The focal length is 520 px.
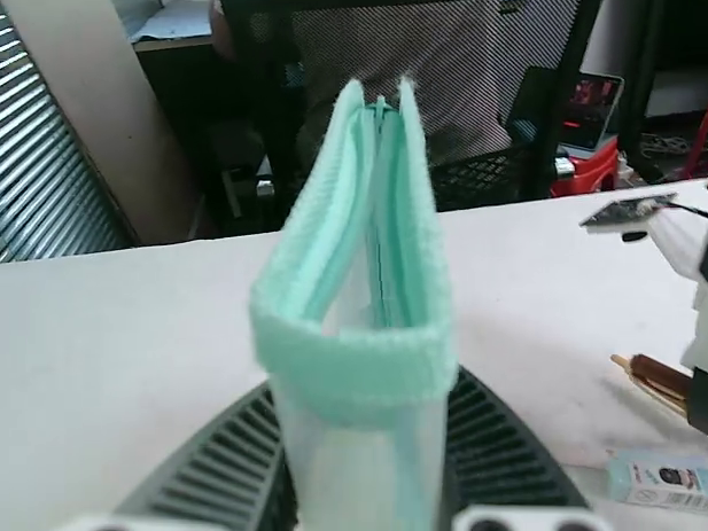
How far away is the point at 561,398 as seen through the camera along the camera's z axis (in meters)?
0.320

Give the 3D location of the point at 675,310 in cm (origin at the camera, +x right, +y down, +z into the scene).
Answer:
(22.7, 3.2, 37.4)

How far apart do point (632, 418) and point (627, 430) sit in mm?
11

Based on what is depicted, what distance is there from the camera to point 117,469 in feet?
1.004

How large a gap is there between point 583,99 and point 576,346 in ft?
3.665

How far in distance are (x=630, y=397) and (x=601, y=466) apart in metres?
0.057

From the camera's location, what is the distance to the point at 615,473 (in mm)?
280

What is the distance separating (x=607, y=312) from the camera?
372 mm

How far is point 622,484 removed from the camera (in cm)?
27.5

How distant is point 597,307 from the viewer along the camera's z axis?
37.5 centimetres

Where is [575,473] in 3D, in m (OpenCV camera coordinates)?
(0.119, 0.112, 0.286)

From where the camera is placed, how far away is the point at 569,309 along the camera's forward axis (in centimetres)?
37.5

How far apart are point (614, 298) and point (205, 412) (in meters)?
0.295

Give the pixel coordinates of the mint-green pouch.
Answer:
(358, 274)

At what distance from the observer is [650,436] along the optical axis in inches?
11.81
